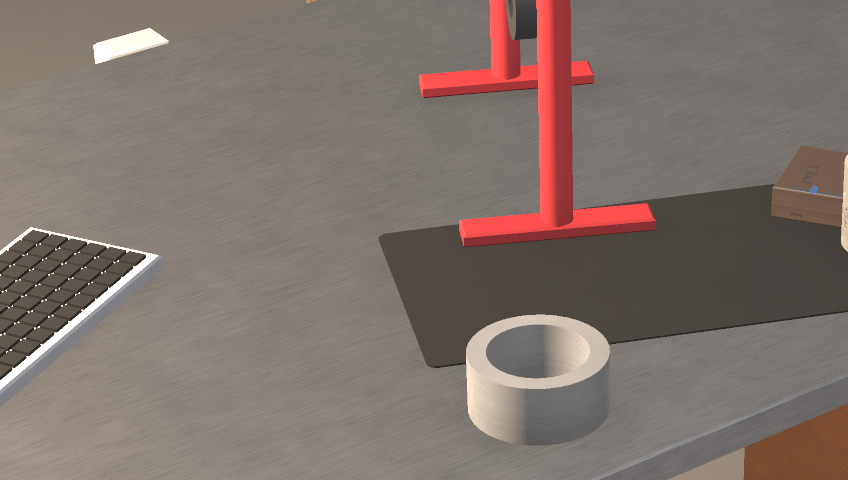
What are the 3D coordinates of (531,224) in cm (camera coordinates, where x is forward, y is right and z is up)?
(209.4, 8.9, 1.3)

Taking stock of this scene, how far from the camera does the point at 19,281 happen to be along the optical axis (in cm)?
203.6

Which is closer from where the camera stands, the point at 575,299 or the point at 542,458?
the point at 542,458

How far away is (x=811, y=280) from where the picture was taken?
2.019m

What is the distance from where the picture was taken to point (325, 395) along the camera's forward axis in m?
1.899

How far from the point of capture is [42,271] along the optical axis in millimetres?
2053

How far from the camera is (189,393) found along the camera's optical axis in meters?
1.909

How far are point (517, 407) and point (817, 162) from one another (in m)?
0.457

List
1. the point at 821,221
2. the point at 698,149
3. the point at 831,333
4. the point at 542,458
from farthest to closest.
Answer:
1. the point at 698,149
2. the point at 821,221
3. the point at 831,333
4. the point at 542,458

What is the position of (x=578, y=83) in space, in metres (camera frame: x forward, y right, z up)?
(2.353, 0.143, 0.145)

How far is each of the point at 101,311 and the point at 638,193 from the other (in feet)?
1.561

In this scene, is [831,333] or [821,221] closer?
[831,333]

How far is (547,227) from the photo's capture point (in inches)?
82.25

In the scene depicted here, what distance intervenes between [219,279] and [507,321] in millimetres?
287

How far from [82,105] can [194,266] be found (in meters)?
0.342

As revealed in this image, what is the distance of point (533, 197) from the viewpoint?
2166mm

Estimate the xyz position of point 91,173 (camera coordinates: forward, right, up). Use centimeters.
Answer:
(223.8, -29.3, 5.9)

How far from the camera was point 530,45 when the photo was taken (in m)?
2.442

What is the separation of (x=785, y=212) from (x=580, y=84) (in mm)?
316

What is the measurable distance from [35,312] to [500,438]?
0.402 meters

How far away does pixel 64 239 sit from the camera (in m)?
2.096

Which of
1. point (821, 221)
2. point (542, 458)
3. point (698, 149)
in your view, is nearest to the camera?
point (542, 458)
